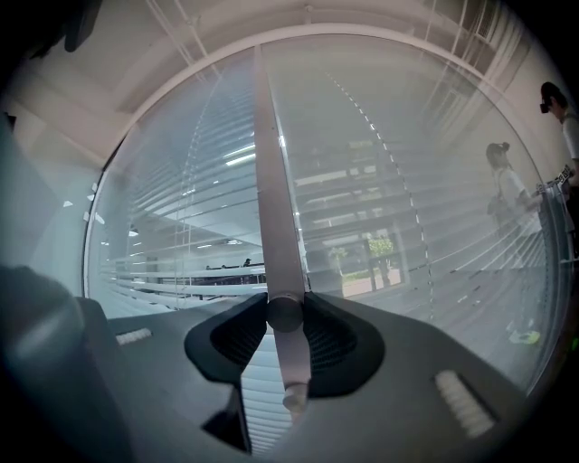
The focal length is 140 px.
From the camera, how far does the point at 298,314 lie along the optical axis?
0.098m

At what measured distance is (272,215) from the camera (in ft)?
0.404

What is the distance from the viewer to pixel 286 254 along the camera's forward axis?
116 millimetres

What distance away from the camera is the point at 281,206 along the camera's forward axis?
0.405 feet

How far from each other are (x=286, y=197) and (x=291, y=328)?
0.114 m

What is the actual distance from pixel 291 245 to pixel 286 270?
0.073ft

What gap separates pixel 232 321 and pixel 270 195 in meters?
0.104

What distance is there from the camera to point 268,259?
0.382 ft

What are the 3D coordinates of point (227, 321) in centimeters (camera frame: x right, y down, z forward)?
(-3.1, 5.0, 6.1)

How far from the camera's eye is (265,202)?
12.6 centimetres

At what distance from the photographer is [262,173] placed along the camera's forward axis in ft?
0.428

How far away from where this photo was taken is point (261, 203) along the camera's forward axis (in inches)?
4.95

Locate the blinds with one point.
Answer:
(180, 253)

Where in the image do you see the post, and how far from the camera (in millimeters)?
(270,180), 129 millimeters

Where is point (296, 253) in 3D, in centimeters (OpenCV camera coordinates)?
(0.8, 2.3, 11.5)

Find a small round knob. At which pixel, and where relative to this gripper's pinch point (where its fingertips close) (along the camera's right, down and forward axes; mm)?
[284, 311], offset (5, 14, -8)
